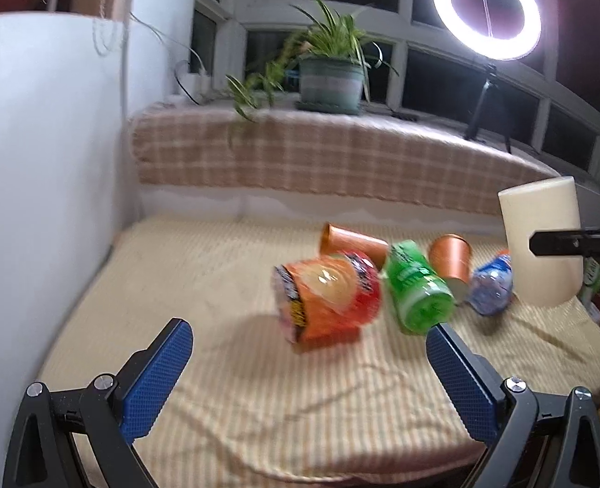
| camera proximity the spot at (218, 355) vs the spot at (462, 250) | The spot at (218, 355) |
| camera proximity the spot at (370, 363) vs the spot at (112, 263) | The spot at (370, 363) |
| camera proximity the spot at (487, 157) vs the spot at (265, 322) | The spot at (265, 322) |
